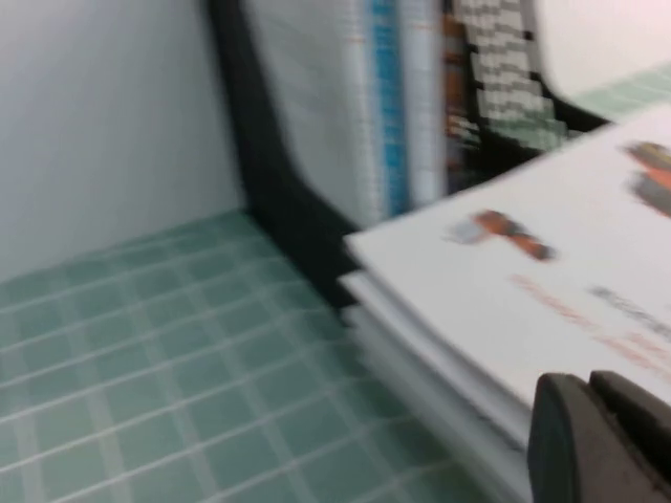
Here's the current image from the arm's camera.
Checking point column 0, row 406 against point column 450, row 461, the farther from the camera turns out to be point column 0, row 406.
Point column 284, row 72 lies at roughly 40.0cm from the camera.
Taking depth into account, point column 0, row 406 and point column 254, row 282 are 20.8cm apart.
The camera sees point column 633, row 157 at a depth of 42.7cm.
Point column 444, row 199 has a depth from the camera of 41.4cm.
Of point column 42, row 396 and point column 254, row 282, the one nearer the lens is point column 42, row 396.
